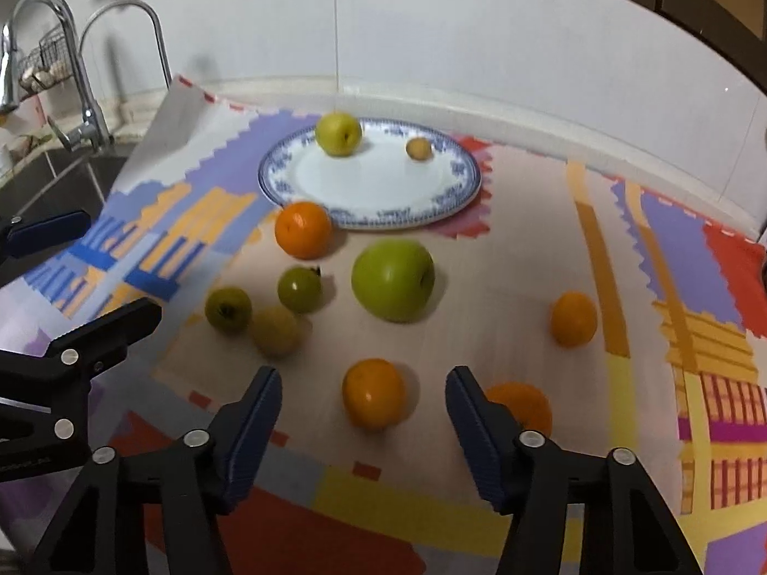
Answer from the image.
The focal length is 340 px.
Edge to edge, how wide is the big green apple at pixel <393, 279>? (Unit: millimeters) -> Something like 48 mm.
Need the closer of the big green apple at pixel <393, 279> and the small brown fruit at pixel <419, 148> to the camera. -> The big green apple is the nearer one.
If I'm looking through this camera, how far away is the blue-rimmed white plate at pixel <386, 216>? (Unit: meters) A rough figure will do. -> Depth: 0.26 m.
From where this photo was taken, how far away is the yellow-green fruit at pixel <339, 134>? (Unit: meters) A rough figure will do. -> It's roughly 0.32 m from the lens.
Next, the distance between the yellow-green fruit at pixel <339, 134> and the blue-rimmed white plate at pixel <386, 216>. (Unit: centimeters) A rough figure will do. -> Around 12 cm, point to point.
